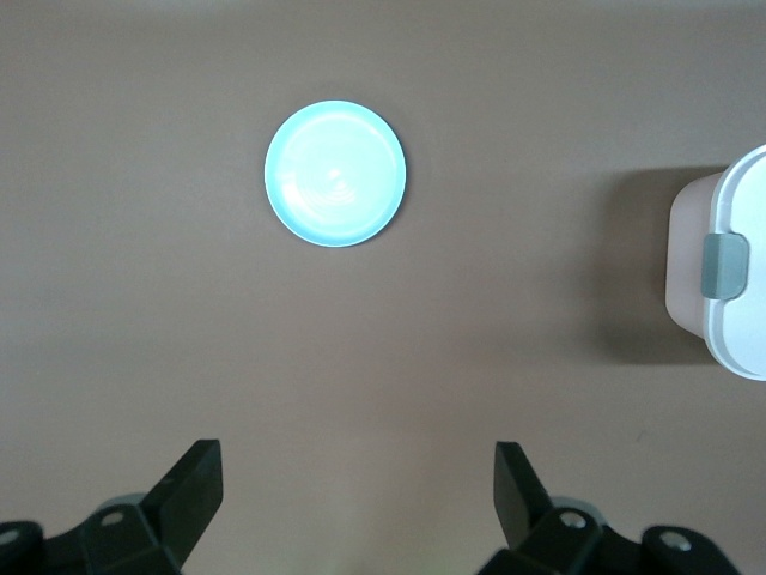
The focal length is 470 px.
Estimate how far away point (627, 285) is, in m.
0.61
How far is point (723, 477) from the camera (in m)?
0.64
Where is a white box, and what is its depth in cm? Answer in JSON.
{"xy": [733, 216], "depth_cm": 44.5}
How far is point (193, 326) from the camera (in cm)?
66.4
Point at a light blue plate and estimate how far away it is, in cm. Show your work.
Position in the image: (335, 174)
Edge pixels: (335, 101), (335, 247)
Span in the image = 247 - 101 = 146 px
Physical span ≈ 18.6 cm
Distance = focal length · physical span / span in the image = 470 · 18.6 / 146 = 59.9 cm
